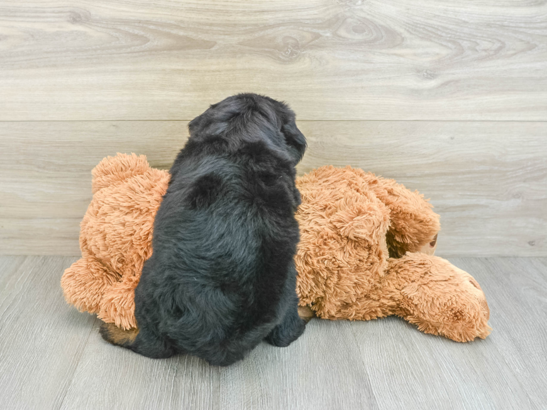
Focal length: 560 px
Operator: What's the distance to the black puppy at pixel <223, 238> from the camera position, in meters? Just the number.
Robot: 0.557
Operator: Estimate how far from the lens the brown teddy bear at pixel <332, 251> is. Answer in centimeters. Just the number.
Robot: 63.8
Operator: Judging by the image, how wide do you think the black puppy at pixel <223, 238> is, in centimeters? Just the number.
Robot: 14.7
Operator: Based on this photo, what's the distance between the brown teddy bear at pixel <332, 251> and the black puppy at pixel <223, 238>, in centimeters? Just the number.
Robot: 14.8
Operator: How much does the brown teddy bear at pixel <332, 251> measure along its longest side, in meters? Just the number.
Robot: 0.476
